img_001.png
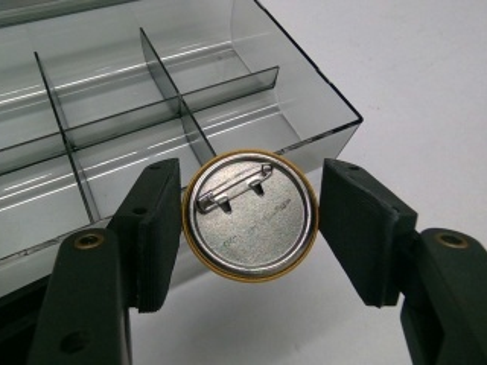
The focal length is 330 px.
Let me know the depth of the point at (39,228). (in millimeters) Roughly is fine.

145 mm

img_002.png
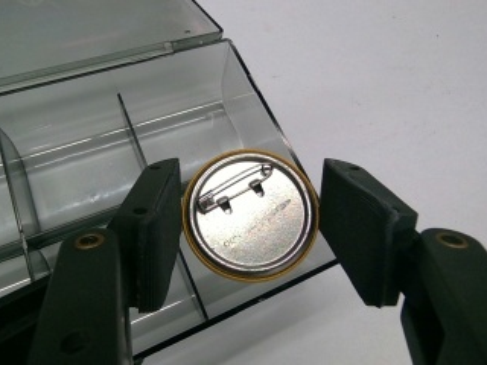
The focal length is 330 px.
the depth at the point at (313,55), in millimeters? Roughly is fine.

235 mm

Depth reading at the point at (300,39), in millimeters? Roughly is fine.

239 mm

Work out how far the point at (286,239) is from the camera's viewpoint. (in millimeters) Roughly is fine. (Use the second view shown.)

97 mm

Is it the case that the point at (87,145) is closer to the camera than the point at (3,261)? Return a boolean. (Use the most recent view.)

False

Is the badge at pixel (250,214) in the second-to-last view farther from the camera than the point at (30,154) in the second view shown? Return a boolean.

False

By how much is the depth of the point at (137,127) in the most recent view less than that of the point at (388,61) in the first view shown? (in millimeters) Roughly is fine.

53 mm

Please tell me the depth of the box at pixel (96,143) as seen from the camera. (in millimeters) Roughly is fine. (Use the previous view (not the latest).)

166 mm

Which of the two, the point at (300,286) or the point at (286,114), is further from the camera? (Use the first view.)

The point at (286,114)

